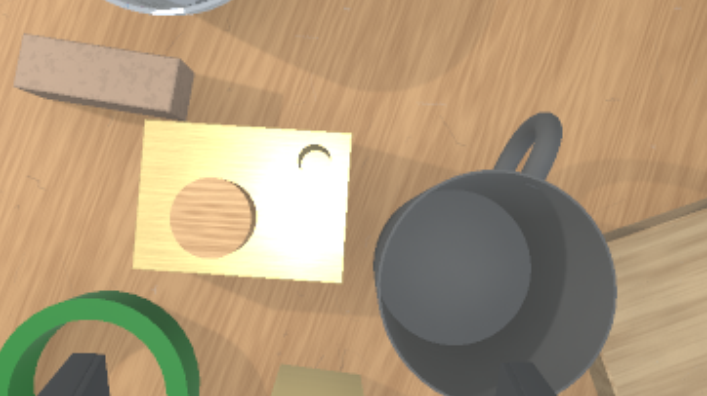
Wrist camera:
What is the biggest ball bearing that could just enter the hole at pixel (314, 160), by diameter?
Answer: Approx. 1.5 centimetres.
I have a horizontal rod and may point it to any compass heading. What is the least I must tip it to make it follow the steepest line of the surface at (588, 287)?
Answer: Approx. 87°.
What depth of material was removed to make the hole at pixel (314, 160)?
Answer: Approx. 2.9 centimetres.
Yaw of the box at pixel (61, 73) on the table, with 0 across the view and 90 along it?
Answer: Approx. 9°.
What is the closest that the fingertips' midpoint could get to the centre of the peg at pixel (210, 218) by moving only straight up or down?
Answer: Approx. 5.6 centimetres.
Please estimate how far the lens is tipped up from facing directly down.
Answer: Approx. 3°.
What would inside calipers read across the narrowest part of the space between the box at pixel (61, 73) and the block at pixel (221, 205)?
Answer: Approx. 0.5 centimetres.
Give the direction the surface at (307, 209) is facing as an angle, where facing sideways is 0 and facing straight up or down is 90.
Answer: Approx. 90°.
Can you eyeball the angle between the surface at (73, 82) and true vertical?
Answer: Approx. 89°.
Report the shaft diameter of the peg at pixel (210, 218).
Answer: Approx. 3.4 centimetres.
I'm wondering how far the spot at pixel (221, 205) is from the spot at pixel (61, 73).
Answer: Approx. 10.7 centimetres.
